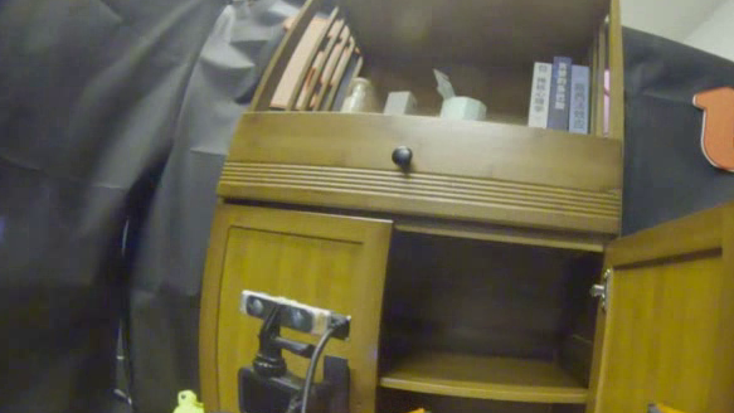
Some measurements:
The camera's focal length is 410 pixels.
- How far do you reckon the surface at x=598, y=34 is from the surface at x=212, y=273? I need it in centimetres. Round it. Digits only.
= 91
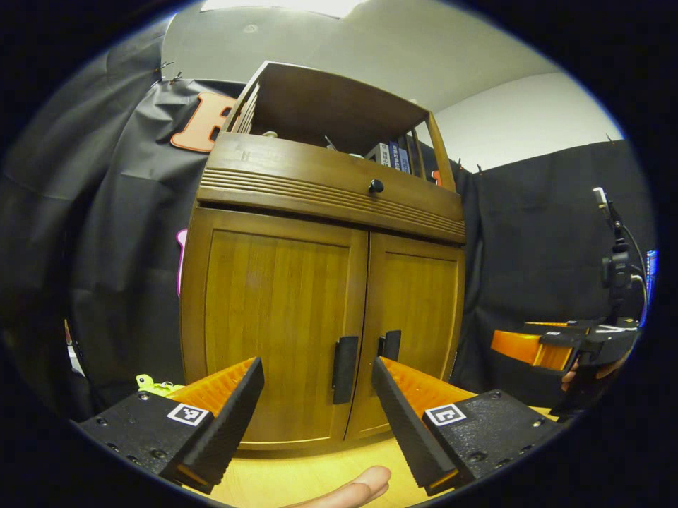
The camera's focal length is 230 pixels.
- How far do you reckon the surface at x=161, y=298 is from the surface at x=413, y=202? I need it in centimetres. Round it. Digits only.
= 67
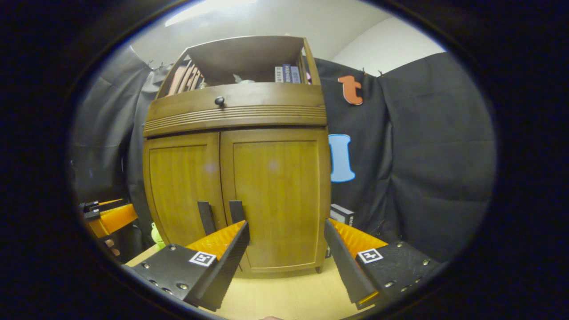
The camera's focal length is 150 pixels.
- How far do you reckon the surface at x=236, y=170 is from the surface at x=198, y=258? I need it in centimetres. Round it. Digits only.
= 31
